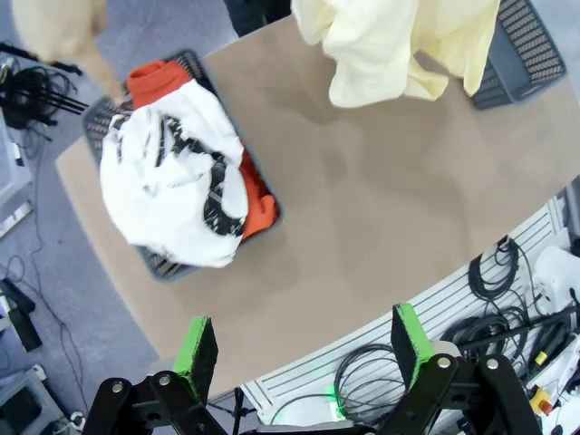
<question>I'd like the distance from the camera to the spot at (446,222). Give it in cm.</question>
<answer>59.2</answer>
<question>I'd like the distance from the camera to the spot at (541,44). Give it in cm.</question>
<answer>47.0</answer>
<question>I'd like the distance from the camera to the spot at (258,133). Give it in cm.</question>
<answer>56.4</answer>
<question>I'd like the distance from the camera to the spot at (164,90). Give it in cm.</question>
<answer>44.2</answer>
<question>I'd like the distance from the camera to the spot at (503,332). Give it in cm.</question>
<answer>74.7</answer>
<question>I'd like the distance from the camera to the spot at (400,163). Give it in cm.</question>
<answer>57.7</answer>
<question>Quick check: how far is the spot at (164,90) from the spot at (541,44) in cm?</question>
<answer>74.5</answer>
